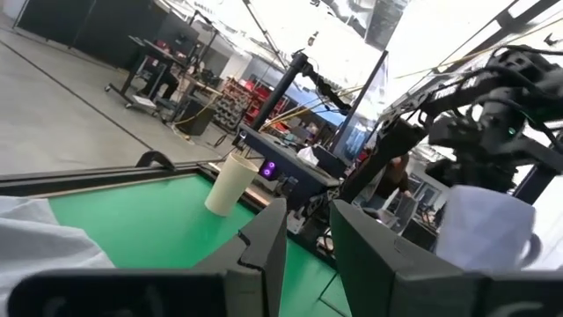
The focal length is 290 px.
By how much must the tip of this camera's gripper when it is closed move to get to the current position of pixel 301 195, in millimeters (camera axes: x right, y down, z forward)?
(53, 108, 937)

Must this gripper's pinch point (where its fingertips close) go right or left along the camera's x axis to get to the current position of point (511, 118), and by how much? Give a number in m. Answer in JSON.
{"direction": "right", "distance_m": 0.289}

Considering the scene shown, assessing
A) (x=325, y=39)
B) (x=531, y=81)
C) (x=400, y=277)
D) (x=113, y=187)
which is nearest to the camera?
(x=400, y=277)

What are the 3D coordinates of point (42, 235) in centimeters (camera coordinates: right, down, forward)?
(-24.4, 7.5, 28.5)

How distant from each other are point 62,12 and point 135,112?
1712 mm

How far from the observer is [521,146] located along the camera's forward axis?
1.032ft

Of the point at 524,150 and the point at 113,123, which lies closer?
the point at 524,150

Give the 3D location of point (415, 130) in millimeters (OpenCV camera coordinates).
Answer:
(280, -65, 605)

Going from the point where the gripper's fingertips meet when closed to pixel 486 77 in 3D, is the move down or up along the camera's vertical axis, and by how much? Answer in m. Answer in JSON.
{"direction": "up", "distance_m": 0.151}

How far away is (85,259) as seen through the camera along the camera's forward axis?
298mm

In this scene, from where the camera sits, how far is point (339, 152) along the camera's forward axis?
110.3 cm

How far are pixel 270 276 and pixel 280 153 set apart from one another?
106.8 centimetres

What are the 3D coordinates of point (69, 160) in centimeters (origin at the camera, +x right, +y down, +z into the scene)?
(-153.3, -0.4, 201.1)

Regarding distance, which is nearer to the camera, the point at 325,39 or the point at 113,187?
the point at 113,187

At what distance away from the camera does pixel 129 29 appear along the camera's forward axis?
432.9 cm

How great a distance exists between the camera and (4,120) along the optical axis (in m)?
2.014

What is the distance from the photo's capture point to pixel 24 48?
3.526 meters

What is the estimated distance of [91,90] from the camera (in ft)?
11.738

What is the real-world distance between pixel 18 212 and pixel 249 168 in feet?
1.291

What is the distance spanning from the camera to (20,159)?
1745mm

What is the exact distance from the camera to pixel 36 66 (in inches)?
127.78

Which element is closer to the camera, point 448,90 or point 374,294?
point 374,294

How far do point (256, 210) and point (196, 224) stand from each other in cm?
25.2

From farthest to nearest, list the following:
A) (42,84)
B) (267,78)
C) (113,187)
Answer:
(267,78) → (42,84) → (113,187)

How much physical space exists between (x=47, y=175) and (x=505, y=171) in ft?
2.052

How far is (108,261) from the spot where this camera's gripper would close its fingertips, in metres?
0.302

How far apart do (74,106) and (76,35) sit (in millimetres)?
1904
